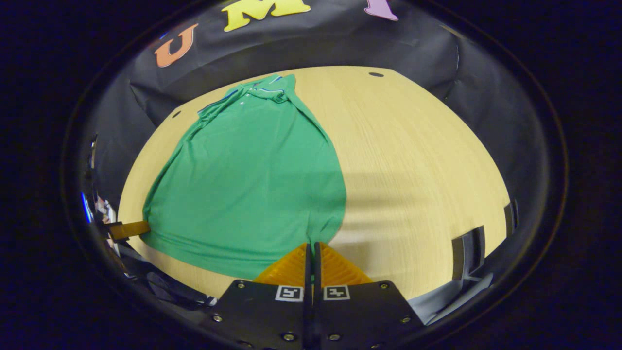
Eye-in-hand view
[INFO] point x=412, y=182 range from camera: 0.176m.
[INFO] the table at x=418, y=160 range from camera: 0.193m.
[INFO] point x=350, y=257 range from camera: 0.138m.
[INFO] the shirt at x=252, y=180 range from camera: 0.200m.
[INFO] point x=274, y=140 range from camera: 0.238m.
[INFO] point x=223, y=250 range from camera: 0.149m.
